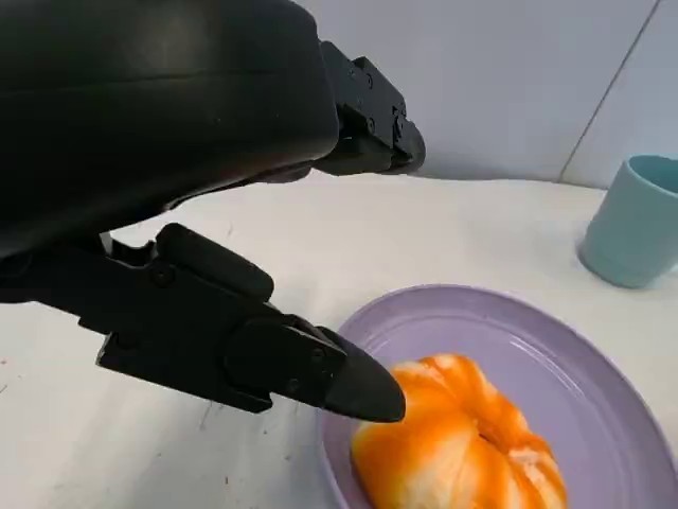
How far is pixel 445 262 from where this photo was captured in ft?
1.23

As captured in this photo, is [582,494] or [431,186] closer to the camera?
[582,494]

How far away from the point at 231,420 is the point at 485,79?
1.301ft

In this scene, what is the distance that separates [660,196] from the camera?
1.029ft

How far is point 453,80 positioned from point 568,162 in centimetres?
17.9

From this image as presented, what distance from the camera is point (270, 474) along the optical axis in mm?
227

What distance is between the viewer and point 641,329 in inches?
13.53

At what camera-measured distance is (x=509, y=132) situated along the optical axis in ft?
1.54

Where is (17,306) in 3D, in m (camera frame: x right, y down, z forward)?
(-0.228, 0.036, 0.288)

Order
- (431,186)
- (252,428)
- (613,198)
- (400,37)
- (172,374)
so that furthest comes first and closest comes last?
(431,186) → (400,37) → (613,198) → (252,428) → (172,374)

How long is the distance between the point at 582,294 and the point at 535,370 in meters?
0.12

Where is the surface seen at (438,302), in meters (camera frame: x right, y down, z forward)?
(0.068, 0.034, 0.307)

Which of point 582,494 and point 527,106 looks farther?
point 527,106

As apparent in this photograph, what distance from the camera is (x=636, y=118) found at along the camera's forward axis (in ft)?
1.46

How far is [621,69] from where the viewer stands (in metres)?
0.41

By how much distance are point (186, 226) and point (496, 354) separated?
10.86 inches

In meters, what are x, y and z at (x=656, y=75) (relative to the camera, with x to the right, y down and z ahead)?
(0.311, -0.181, 0.411)

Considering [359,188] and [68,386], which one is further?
[359,188]

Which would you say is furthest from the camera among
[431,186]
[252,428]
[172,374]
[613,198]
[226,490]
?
[431,186]

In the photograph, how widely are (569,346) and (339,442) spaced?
0.17 metres

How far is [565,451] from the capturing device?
249 mm

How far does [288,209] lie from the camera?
0.41 m

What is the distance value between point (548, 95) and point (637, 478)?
36.2cm
